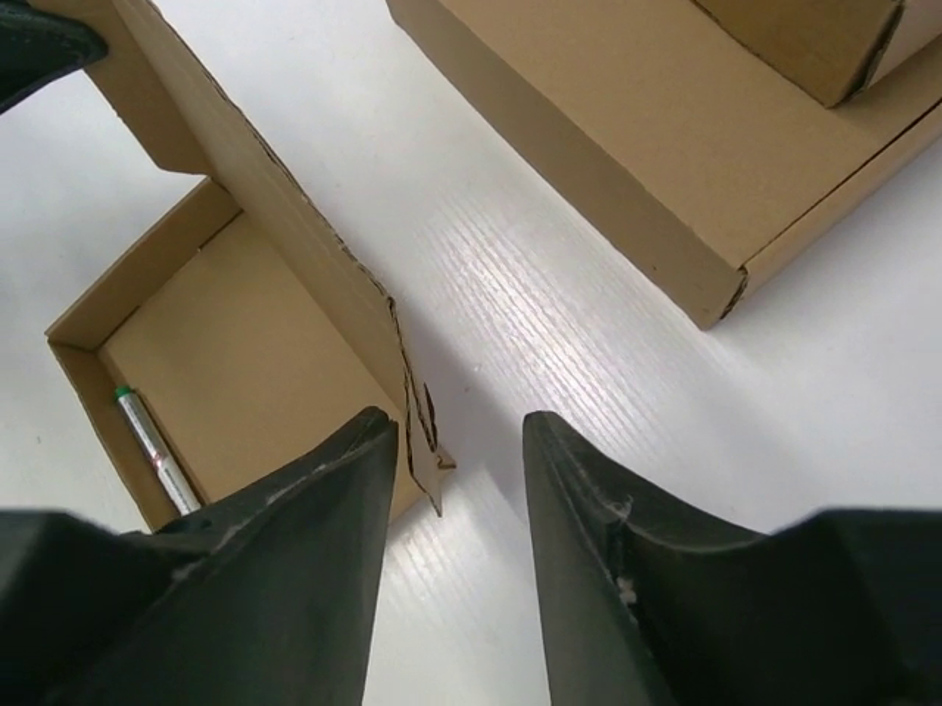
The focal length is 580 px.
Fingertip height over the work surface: 5.1 in.
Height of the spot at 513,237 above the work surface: 0.0 in.
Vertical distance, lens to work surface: 10.8 in.
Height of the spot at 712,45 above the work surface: 2.4 in.
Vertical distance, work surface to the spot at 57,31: 5.3 in.
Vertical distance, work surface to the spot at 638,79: 2.4 in.
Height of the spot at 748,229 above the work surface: 2.4 in.
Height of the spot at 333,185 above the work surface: 0.0 in.
